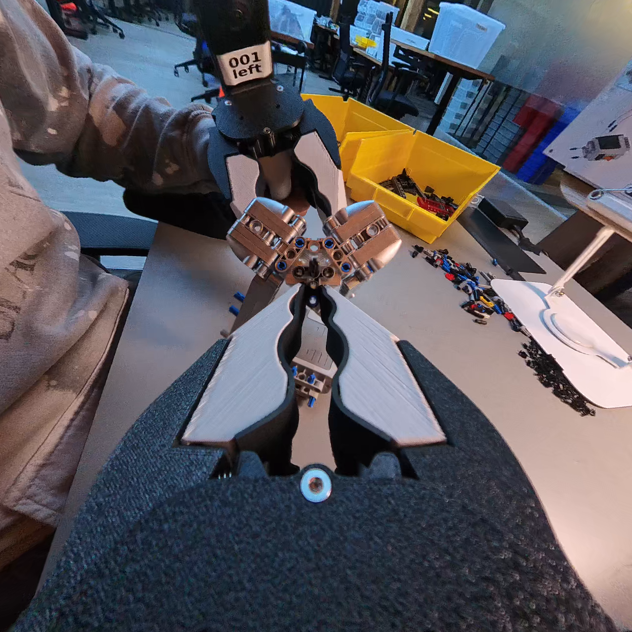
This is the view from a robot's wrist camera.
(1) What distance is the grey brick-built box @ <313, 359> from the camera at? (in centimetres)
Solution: 23.0
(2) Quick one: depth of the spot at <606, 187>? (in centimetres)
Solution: 31.4
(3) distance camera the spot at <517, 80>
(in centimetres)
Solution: 396.8
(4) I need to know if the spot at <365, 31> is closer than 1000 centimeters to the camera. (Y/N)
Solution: Y.
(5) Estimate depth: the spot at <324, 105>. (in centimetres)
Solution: 65.0
